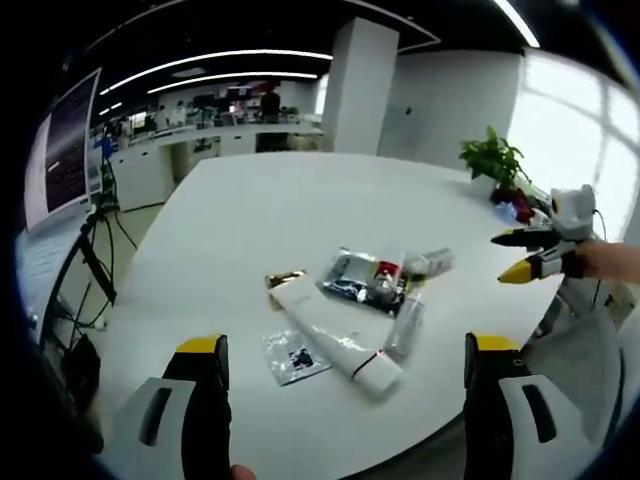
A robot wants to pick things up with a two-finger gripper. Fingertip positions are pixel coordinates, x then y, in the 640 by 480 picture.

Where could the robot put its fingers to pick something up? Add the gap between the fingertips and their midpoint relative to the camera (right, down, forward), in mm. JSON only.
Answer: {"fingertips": [[312, 357], [355, 324]], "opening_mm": 69, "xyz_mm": [-6, 108, 227]}

